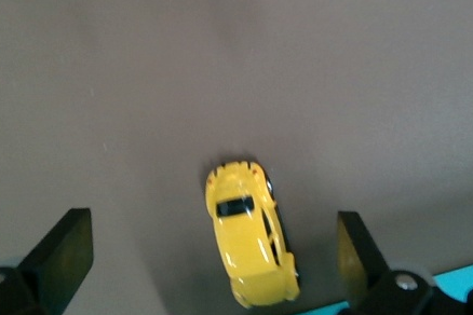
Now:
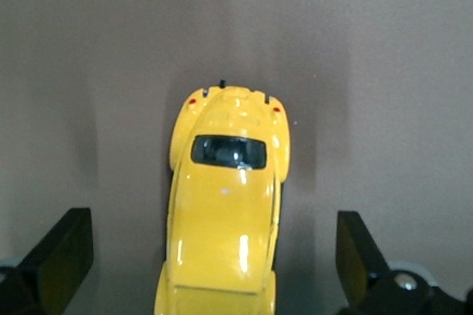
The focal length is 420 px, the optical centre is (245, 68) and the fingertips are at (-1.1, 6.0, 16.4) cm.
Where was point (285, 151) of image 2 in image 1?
[267, 192]
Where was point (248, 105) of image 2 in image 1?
[239, 174]
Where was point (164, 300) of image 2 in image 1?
[235, 285]
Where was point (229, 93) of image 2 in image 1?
[228, 171]
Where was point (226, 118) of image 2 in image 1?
[229, 187]
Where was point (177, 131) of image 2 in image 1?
[207, 199]
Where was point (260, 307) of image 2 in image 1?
[284, 275]
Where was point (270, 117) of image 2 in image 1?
[252, 177]
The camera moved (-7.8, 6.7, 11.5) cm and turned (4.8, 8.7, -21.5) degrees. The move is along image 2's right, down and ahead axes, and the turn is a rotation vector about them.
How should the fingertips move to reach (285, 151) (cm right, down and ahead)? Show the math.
Match in image 1: (267, 192)
Lens distortion: small
With the camera's turn undone = (267, 192) rotated by (-4.8, -8.7, 21.5) degrees = (148, 220)
Parallax in x = 148 − 285 = -137 px
Pixels from centre = 148 − 245 = -97 px
Depth = (focal length × move right − pixels from centre × move ahead) ÷ parallax = (420 × (-7.8) − (-97) × 11.5) ÷ (-137) = (-3276 − (-1115.5)) ÷ (-137) = -2160.5 ÷ (-137) = 15.8 cm
Right of the camera = (x − centre x) × depth ÷ focal length = (285 − 245) × 15.8 ÷ 420 = 1.5 cm
Down from the camera = (y − centre y) × depth ÷ focal length = (151 − 68) × 15.8 ÷ 420 = 3.1 cm
From the fingertips = (right, down, depth) − fingertips = (1.5, 3.1, 15.8) − (-1.1, 6.0, 16.4) = (2.6, -2.9, -0.6) cm
Between the fingers? no
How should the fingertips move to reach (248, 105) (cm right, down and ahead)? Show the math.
Match in image 1: (239, 174)
Lens distortion: small
With the camera's turn undone = (239, 174) rotated by (-4.8, -8.7, 21.5) degrees = (128, 192)
Parallax in x = 128 − 248 = -120 px
Pixels from centre = 128 − 245 = -117 px
Depth = (focal length × move right − pixels from centre × move ahead) ÷ parallax = (420 × (-7.8) − (-117) × 11.5) ÷ (-120) = (-3276 − (-1345.5)) ÷ (-120) = -1930.5 ÷ (-120) = 16.1 cm
Right of the camera = (x − centre x) × depth ÷ focal length = (248 − 245) × 16.1 ÷ 420 = 0.1 cm
Down from the camera = (y − centre y) × depth ÷ focal length = (105 − 68) × 16.1 ÷ 420 = 1.4 cm
From the fingertips = (right, down, depth) − fingertips = (0.1, 1.4, 16.1) − (-1.1, 6.0, 16.4) = (1.2, -4.6, -0.3) cm
Between the fingers? no
